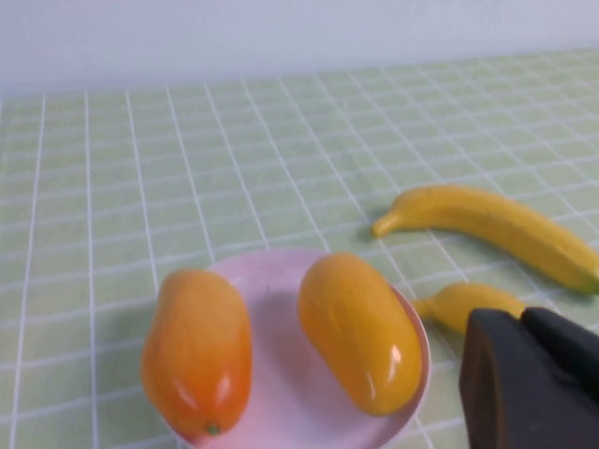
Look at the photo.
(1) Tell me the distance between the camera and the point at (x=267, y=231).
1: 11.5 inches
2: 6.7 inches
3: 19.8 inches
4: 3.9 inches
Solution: 3
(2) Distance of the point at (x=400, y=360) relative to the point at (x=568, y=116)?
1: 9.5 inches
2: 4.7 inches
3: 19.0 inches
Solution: 3
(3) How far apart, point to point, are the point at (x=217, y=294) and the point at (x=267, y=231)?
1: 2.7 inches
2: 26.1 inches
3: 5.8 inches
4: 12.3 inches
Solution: 3
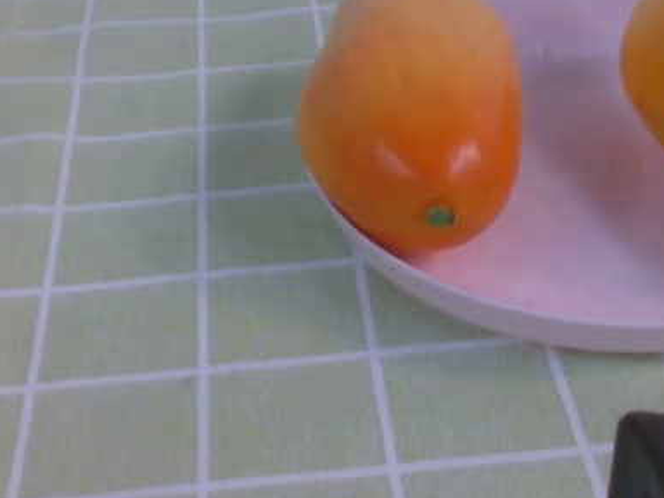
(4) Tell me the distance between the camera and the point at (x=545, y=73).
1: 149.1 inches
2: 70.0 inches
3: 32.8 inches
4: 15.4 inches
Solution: 4
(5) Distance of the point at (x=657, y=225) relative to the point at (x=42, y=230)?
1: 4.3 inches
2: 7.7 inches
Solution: 2
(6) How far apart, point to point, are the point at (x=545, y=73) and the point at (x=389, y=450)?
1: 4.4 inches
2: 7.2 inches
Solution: 2
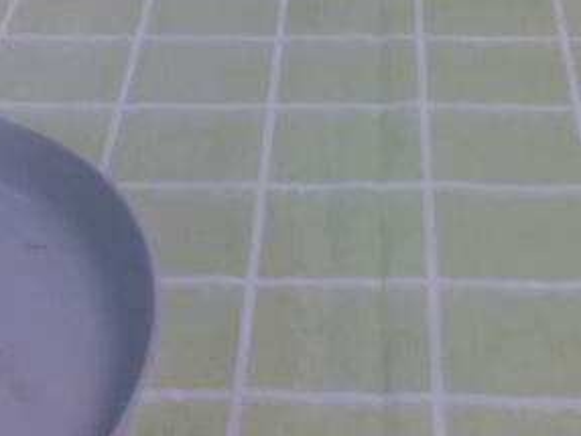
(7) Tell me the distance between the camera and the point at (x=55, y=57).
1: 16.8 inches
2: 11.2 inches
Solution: 1
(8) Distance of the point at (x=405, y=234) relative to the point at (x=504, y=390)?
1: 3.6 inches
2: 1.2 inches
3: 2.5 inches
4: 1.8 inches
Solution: 3
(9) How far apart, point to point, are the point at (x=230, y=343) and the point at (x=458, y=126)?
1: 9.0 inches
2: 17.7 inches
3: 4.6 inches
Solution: 3
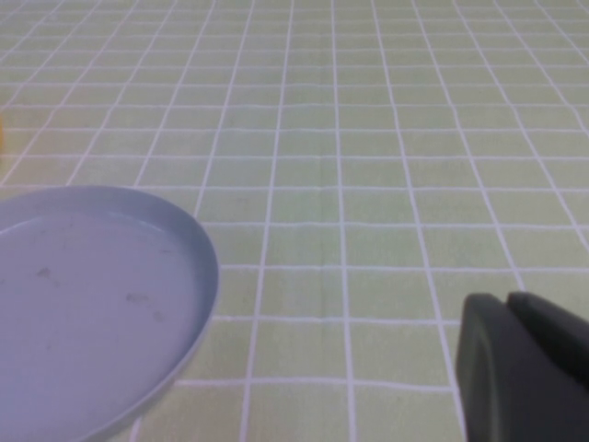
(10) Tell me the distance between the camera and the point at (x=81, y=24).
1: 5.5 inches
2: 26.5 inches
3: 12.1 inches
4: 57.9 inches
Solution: 2
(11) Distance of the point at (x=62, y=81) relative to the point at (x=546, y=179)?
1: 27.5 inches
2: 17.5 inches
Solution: 2
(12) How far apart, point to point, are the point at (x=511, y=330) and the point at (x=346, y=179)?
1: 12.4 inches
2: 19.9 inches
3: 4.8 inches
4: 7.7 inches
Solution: 1
